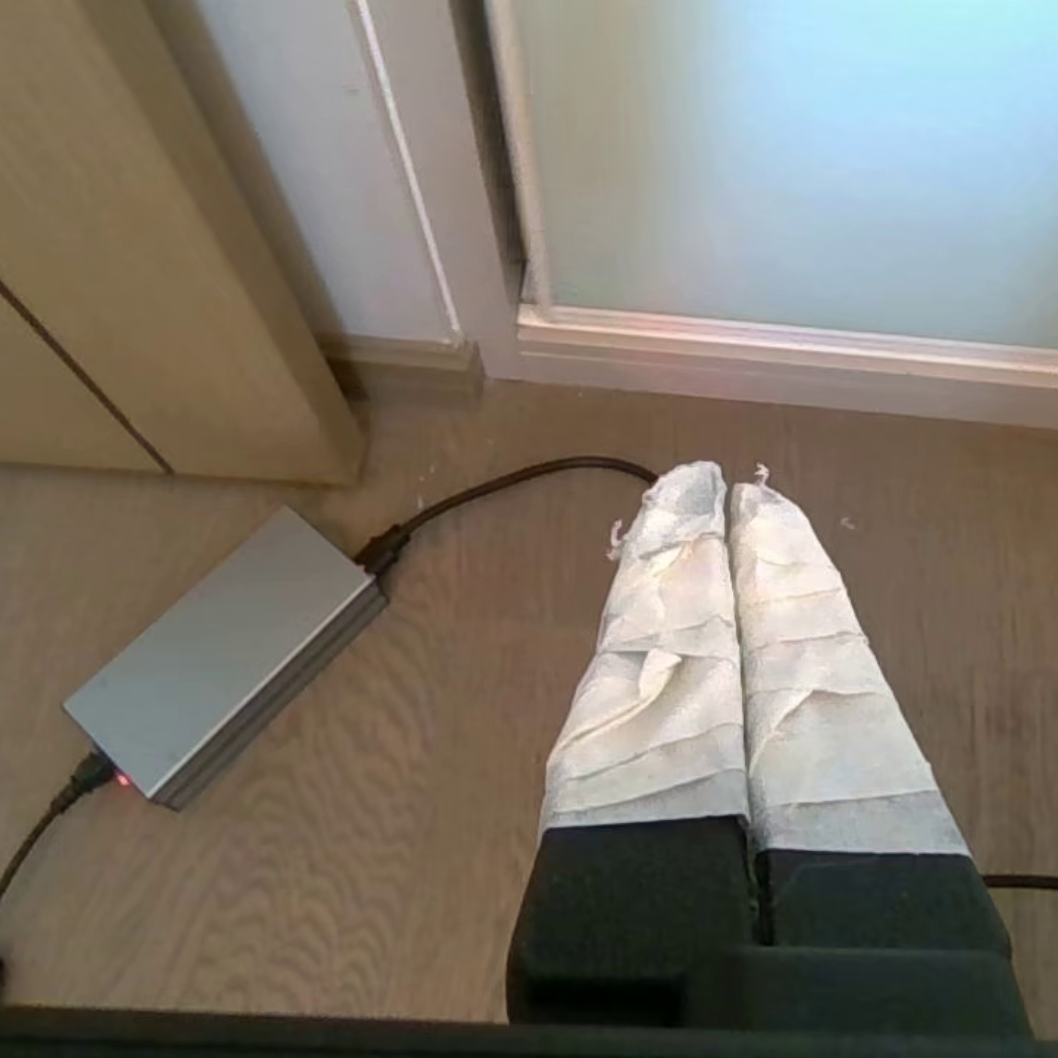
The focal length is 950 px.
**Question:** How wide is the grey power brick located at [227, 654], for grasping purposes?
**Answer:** My estimate is 11.4 centimetres.

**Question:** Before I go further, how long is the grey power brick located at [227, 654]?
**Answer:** About 21.9 centimetres, I think.

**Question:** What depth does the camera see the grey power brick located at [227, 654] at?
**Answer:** The depth is 70.4 centimetres.

